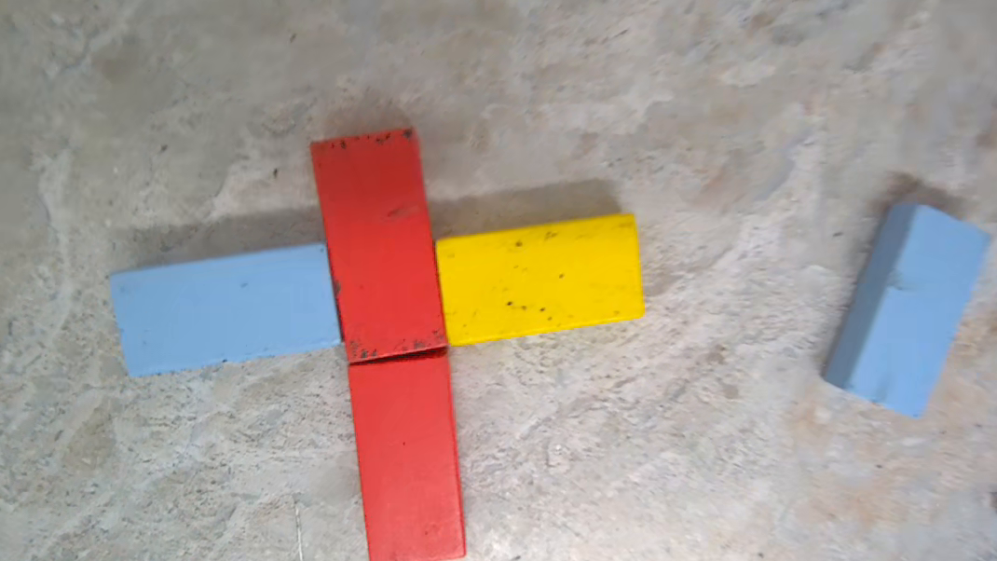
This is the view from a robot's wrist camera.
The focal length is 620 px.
distance camera to the light blue block at 252,306: 175 millimetres
line length the yellow block at 537,279 to the light blue block at 252,306: 80 millimetres
length of the yellow block at 537,279: 58 millimetres
distance camera to the yellow block at 537,279: 182 millimetres
breadth of the yellow block at 537,279: 29 millimetres
